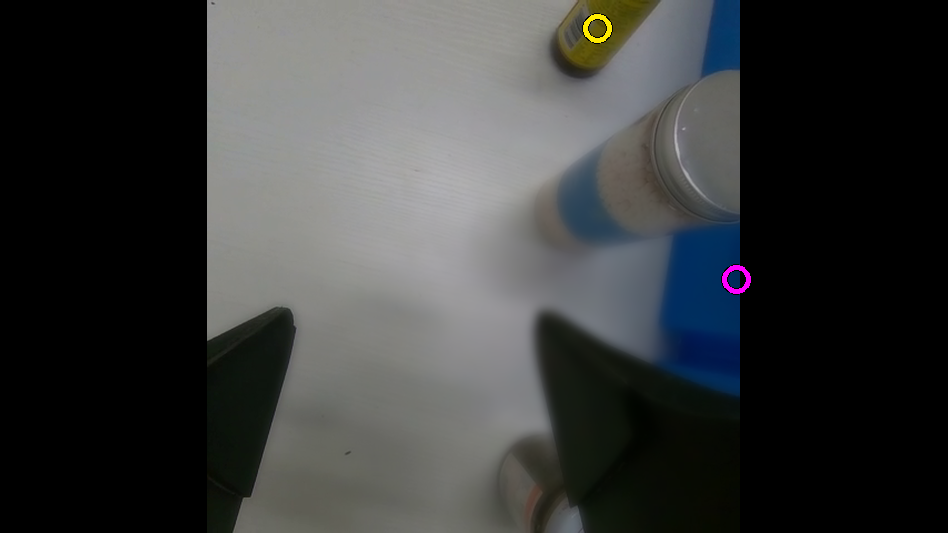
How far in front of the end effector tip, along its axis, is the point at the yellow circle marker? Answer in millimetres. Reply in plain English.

Looks like 201 millimeters.

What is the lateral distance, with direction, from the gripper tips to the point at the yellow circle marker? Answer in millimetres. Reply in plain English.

Roughly 108 millimeters right for the point at the yellow circle marker.

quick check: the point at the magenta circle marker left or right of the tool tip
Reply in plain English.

Right, I think.

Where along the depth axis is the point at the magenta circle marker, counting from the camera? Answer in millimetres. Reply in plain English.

It's 242 millimeters away.

